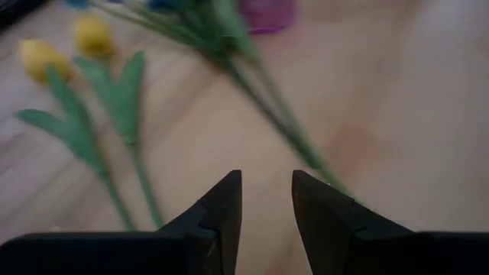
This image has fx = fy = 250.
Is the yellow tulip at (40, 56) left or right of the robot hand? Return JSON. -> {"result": "left"}
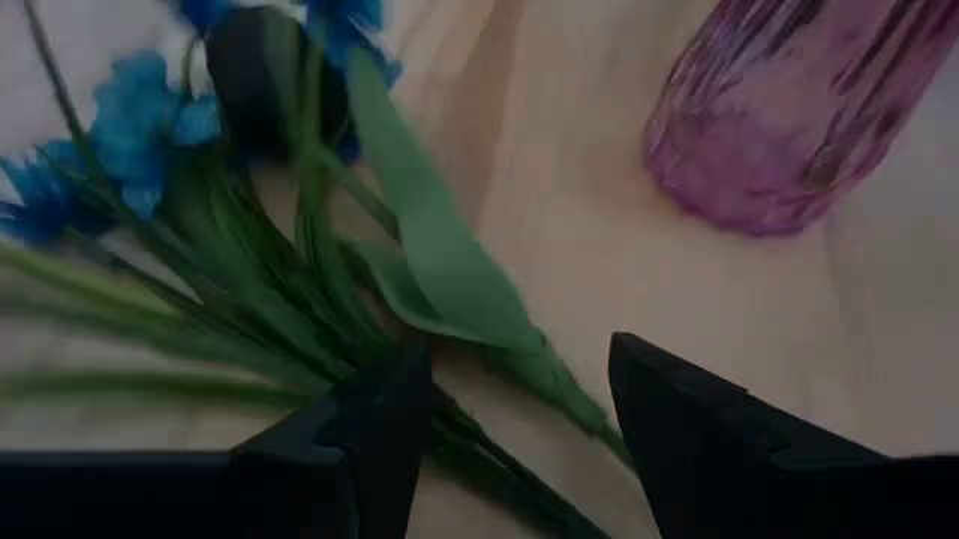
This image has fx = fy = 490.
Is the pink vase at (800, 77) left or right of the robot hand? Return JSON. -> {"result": "right"}
